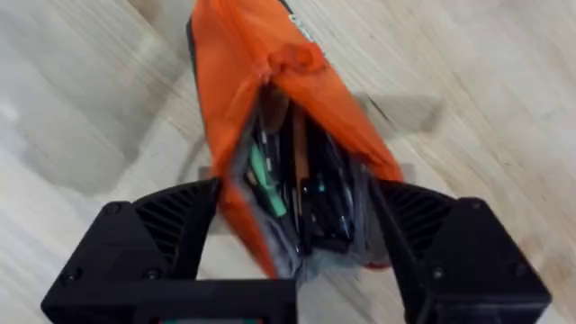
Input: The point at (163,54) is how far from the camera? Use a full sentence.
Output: The point at (163,54) appears at a camera distance of 267 millimeters.
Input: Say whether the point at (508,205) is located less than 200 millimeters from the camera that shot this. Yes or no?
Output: No.
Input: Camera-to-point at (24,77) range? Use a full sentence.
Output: The point at (24,77) has a depth from the camera of 267 millimeters.
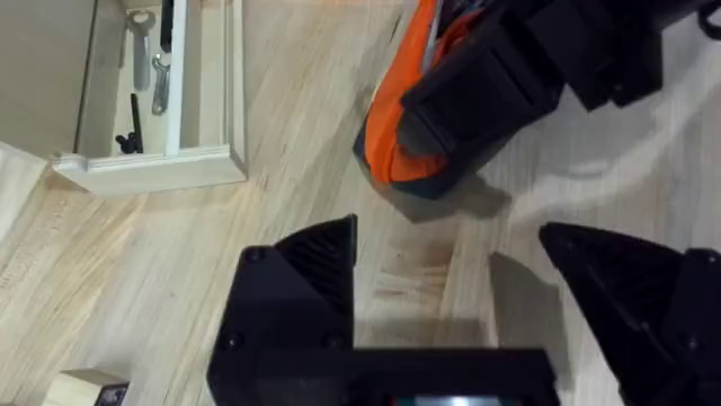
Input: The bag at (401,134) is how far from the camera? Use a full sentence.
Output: The bag at (401,134) appears at a camera distance of 227 millimeters.
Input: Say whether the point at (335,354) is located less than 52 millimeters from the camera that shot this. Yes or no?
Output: No.
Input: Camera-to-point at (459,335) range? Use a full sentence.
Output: The point at (459,335) has a depth from the camera of 270 millimeters.
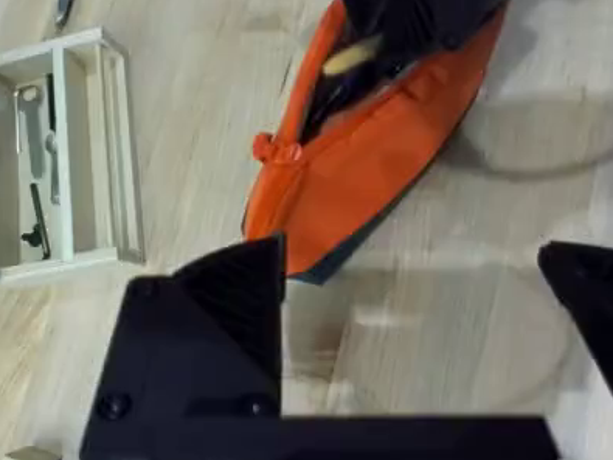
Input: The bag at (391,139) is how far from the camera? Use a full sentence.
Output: The bag at (391,139) appears at a camera distance of 346 millimeters.
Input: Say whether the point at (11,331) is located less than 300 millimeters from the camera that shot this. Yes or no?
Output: No.
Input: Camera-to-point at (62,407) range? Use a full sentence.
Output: The point at (62,407) has a depth from the camera of 428 millimeters.
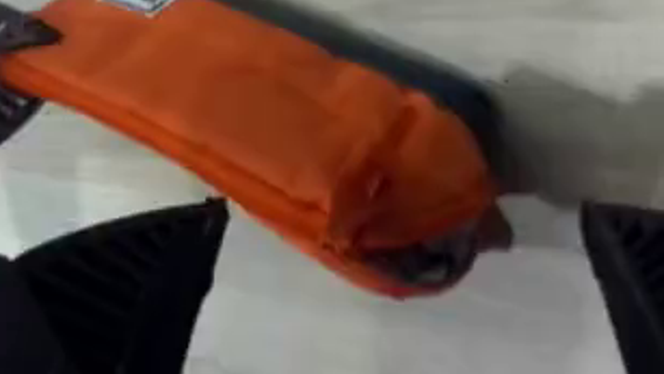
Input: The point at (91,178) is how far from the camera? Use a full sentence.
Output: The point at (91,178) appears at a camera distance of 472 millimeters.
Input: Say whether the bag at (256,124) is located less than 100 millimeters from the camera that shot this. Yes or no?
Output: No.
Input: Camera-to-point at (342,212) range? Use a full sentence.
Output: The point at (342,212) has a depth from the camera of 253 millimeters.
